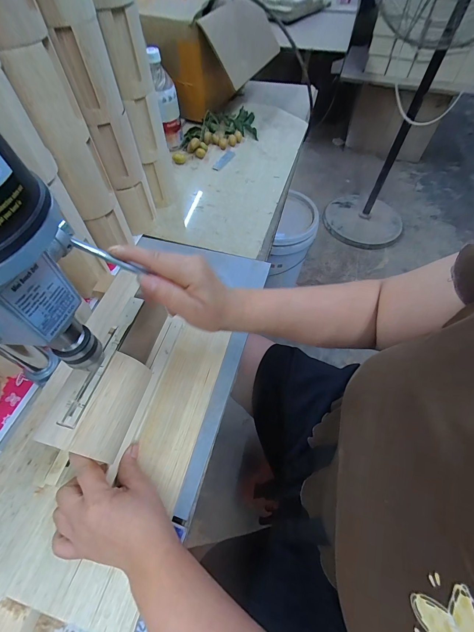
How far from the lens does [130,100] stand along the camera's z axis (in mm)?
436

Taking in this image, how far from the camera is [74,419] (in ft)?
0.866

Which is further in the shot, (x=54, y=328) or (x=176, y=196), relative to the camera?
(x=176, y=196)

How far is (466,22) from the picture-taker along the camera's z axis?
0.984 m

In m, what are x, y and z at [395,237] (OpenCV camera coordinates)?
(0.845, -0.418, 1.527)

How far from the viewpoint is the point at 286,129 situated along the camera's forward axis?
0.760m

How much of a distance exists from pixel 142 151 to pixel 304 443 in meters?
0.539

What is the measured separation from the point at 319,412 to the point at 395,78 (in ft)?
6.925

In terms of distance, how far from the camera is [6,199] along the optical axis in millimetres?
125

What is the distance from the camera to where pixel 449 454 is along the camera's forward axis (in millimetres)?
157

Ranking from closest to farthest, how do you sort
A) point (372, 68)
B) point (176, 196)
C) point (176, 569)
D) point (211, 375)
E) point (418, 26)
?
point (176, 569)
point (211, 375)
point (176, 196)
point (418, 26)
point (372, 68)

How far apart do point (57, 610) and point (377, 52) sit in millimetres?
2363

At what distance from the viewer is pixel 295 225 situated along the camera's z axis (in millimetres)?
1145

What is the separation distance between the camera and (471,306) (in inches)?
8.34

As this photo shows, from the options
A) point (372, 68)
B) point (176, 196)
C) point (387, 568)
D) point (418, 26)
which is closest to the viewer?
point (387, 568)

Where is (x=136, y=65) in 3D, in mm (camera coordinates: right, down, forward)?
(-145, -364, 416)

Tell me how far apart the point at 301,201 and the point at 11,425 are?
1.076 meters

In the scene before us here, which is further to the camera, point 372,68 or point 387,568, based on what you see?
point 372,68

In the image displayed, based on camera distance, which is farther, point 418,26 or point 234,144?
point 418,26

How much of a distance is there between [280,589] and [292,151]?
0.823 m

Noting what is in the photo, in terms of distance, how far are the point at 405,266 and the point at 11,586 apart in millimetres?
1663

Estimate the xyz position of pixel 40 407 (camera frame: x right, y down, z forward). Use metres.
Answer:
(-0.242, 0.113, 0.352)

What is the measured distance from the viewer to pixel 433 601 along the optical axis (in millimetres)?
144
